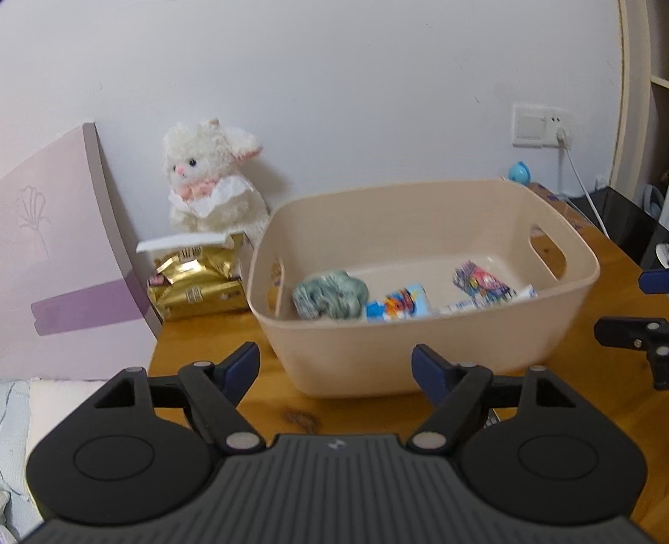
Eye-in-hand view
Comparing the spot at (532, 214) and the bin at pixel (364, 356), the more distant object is the spot at (532, 214).
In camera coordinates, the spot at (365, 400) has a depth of 28 centimetres.
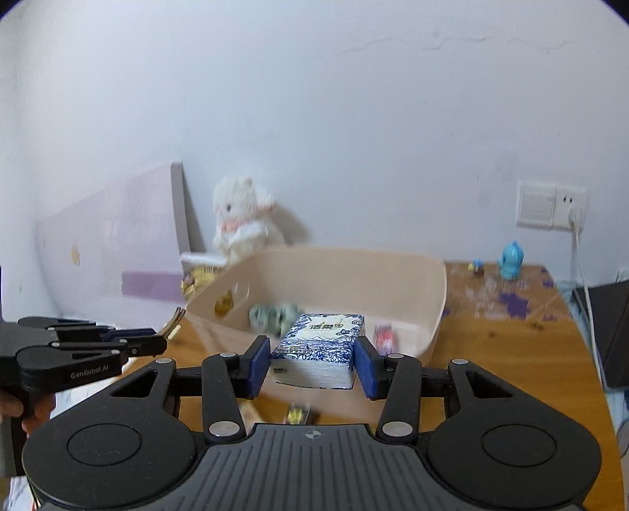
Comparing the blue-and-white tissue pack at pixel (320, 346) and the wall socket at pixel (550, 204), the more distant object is the wall socket.
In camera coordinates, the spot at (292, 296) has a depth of 50 centimetres.
